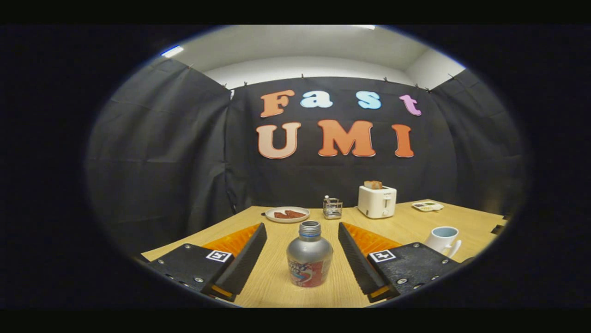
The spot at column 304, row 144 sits 37.1 in from the camera.
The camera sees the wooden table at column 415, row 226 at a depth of 15.3 in.
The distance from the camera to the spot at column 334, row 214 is 24.3 in.
